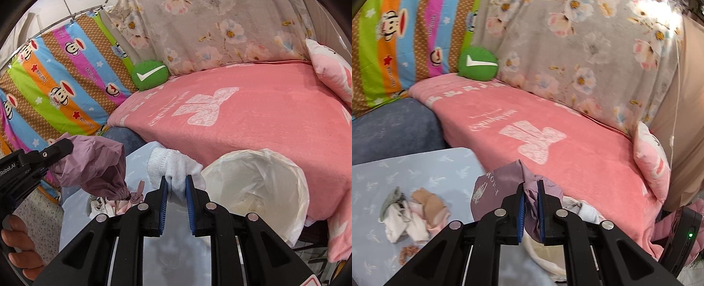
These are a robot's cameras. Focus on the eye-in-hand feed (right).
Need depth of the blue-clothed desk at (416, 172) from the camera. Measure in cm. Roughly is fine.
35 centimetres

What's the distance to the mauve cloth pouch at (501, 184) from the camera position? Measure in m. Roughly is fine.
0.13 metres

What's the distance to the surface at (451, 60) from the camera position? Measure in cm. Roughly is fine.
93 centimetres

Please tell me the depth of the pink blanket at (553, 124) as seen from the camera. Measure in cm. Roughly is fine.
74 centimetres

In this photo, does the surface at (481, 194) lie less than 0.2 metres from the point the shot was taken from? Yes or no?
yes

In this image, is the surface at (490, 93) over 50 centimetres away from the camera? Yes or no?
yes

